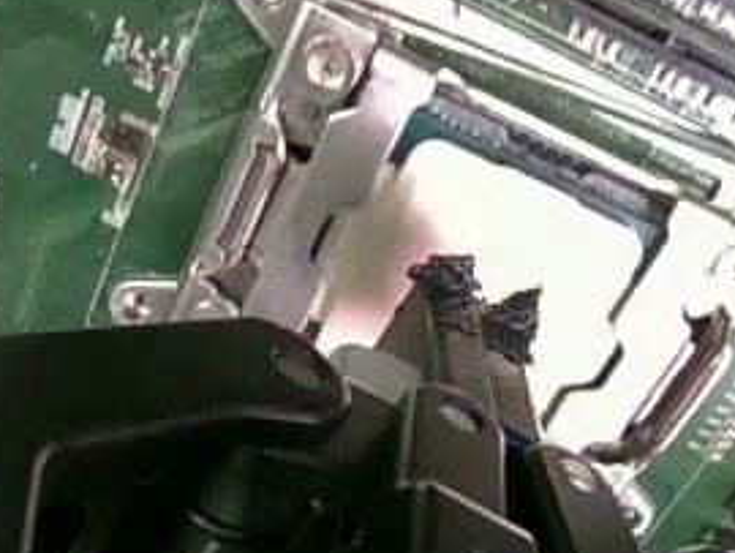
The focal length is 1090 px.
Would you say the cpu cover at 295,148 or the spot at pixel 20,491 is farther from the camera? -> the cpu cover at 295,148
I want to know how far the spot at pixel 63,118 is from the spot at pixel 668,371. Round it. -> 4in
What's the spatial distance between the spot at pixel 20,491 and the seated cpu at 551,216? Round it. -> 4in
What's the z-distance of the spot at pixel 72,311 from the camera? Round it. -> 7in
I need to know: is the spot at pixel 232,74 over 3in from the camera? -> yes
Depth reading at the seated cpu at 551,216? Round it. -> 6in
